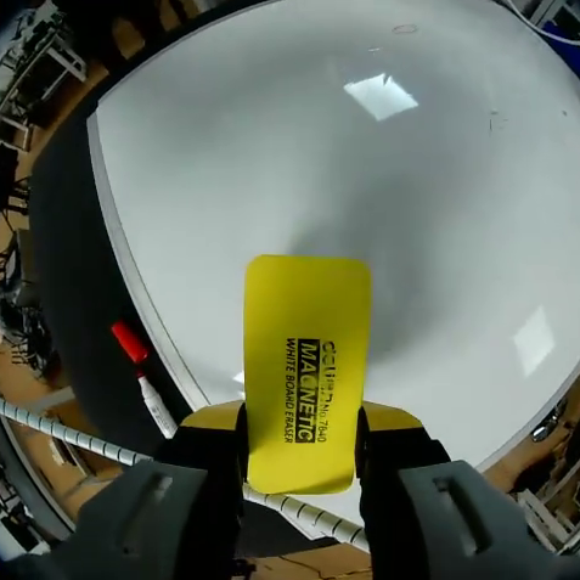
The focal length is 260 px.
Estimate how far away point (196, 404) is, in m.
0.170
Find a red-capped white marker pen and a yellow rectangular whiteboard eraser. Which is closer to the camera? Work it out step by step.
Red-capped white marker pen: at (129, 342), depth ≈ 17.2 cm
Yellow rectangular whiteboard eraser: at (308, 305), depth ≈ 8.8 cm
Compare the depths: 8.8 < 17.2
Answer: yellow rectangular whiteboard eraser
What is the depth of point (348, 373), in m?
0.088
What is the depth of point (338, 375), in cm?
8.8
